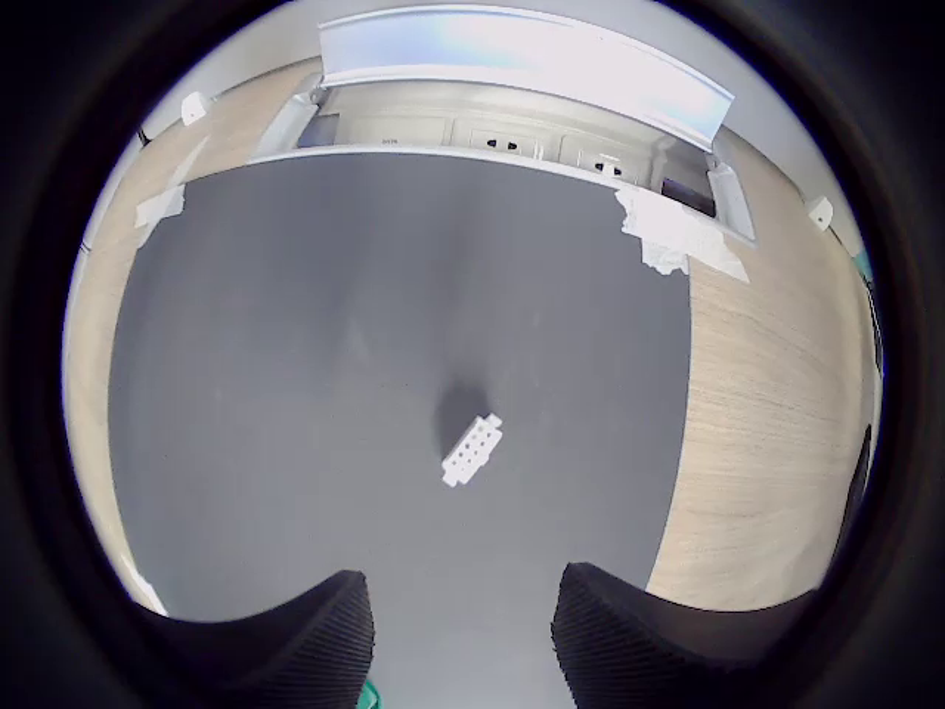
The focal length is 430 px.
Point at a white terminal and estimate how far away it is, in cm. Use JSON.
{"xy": [480, 439], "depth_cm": 15.1}
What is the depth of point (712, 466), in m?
0.174
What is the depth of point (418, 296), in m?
0.179
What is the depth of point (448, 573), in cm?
16.1
